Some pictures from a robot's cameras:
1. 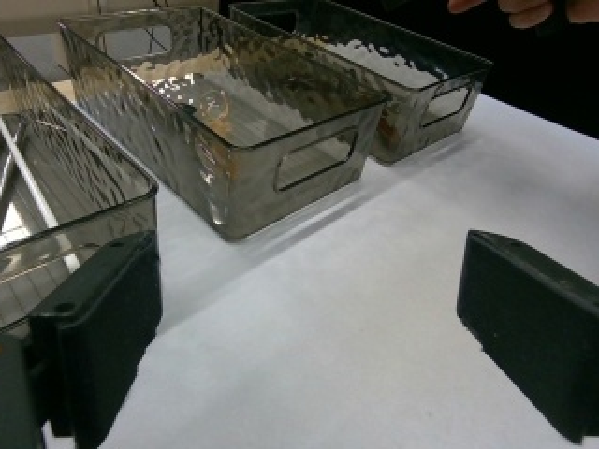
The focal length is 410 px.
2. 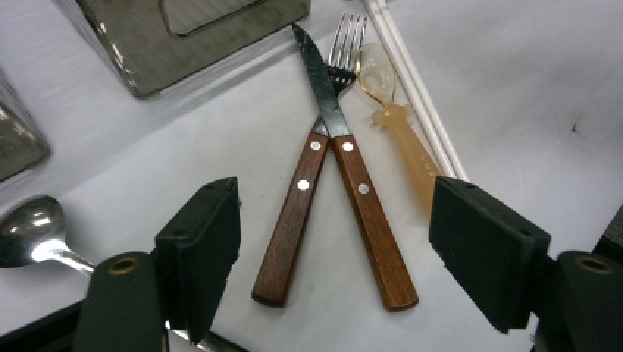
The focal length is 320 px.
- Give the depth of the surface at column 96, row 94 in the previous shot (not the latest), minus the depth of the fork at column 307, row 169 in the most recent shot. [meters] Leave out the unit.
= 0.169
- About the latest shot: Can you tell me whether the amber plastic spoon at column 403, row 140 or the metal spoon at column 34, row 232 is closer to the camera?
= metal spoon
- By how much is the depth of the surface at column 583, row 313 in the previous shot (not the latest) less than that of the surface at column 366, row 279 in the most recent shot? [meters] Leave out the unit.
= 0.094
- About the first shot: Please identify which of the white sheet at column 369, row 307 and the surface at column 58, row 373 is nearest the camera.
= surface at column 58, row 373
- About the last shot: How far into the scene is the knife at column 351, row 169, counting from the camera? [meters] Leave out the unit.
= 0.176
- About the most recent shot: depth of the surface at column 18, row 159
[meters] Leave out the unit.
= 0.165
